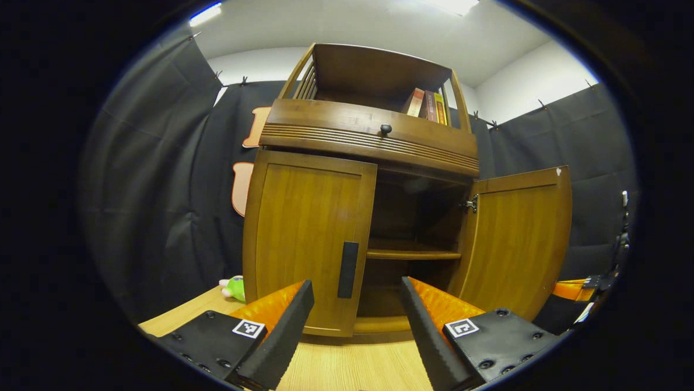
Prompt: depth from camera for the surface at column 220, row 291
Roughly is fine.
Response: 56cm

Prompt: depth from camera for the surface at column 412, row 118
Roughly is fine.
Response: 42cm

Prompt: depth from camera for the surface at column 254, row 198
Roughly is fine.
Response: 38cm

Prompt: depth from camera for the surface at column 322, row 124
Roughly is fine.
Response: 40cm

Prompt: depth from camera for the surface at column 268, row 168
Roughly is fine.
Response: 39cm

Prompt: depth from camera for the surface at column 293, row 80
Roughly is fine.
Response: 47cm

